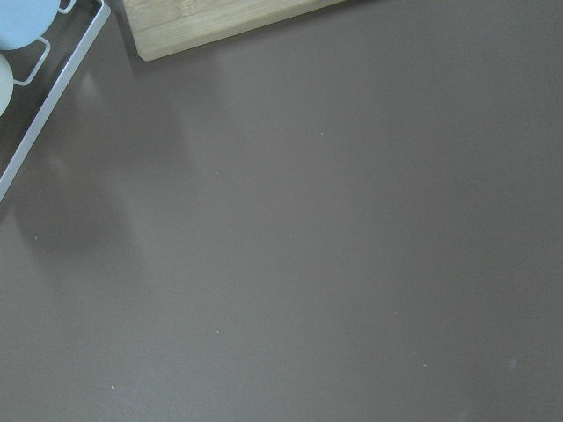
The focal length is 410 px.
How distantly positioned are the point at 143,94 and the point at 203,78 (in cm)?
5.6

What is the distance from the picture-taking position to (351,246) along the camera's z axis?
1.199 ft

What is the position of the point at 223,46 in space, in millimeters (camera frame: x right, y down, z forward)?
(-53, -149, 365)

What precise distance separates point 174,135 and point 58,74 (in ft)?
0.39

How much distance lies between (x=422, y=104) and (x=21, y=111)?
1.176 ft

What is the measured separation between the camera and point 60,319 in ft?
1.23

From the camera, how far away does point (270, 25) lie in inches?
14.31

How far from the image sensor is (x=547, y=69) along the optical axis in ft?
1.17

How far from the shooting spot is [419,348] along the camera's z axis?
1.200 feet

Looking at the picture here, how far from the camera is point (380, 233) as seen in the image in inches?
14.35

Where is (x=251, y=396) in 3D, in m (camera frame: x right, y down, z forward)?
(-0.028, 0.166, 0.371)

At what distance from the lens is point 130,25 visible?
0.35 m

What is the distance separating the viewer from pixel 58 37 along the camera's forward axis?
36.3 centimetres

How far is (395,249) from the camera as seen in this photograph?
364mm

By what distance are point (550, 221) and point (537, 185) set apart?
35 mm

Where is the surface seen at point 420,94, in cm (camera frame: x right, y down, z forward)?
(12.2, -10.5, 36.1)

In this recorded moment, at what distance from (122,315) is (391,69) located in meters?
0.33

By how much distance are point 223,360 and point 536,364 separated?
280 millimetres
